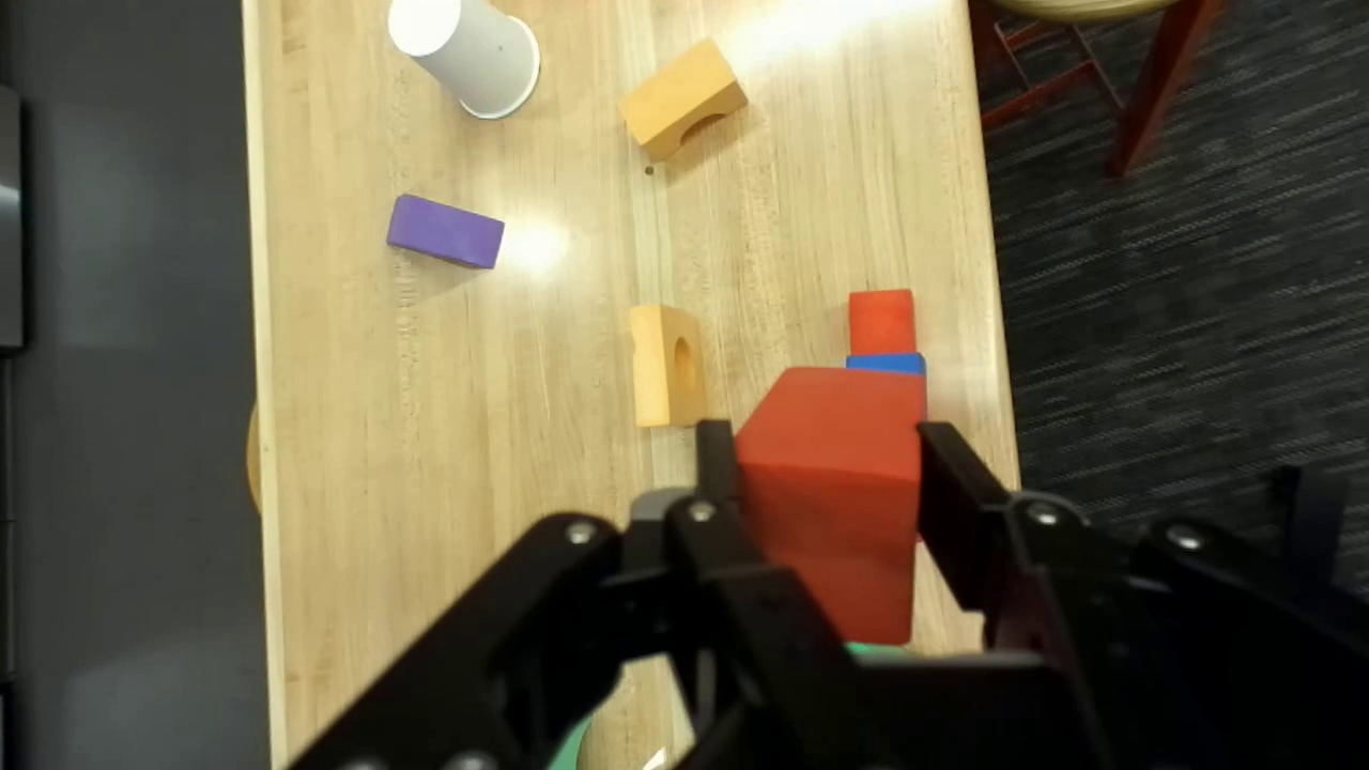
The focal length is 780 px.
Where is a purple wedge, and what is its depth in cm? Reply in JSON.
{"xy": [446, 229], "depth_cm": 58.0}
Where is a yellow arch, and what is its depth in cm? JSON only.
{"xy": [681, 97], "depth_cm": 51.5}
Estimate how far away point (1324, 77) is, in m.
1.269
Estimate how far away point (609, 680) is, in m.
0.119
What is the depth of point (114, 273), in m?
2.533
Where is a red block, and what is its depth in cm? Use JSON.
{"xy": [830, 504], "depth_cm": 14.4}
